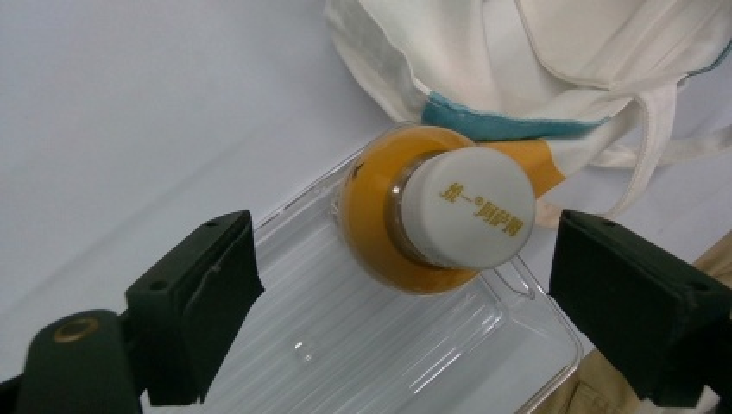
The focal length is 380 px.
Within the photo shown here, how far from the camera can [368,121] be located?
258 mm

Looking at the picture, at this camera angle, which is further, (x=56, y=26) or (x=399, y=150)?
(x=56, y=26)

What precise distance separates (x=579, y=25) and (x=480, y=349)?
249 mm

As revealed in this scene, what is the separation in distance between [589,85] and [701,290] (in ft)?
0.692

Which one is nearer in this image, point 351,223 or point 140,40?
point 351,223

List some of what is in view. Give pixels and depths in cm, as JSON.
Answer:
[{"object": "white cap", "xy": [470, 214], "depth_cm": 8.8}, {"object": "bottle", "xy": [372, 221], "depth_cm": 11.9}]

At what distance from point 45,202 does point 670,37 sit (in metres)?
0.386

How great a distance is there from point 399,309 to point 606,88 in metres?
0.189

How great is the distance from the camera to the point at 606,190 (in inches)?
11.06

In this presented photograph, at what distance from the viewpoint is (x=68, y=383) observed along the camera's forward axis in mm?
49

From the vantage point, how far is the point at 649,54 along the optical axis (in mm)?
215

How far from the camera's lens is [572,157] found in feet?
0.624

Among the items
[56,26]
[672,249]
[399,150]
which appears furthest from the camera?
[672,249]

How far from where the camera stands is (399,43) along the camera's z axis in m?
0.205

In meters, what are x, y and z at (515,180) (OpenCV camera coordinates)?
(0.036, -0.007, 0.090)

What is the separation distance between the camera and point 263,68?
24.8 cm

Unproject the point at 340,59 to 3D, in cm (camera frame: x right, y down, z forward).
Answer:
(-1.7, -10.1, 25.5)

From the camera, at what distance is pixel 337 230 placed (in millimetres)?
254
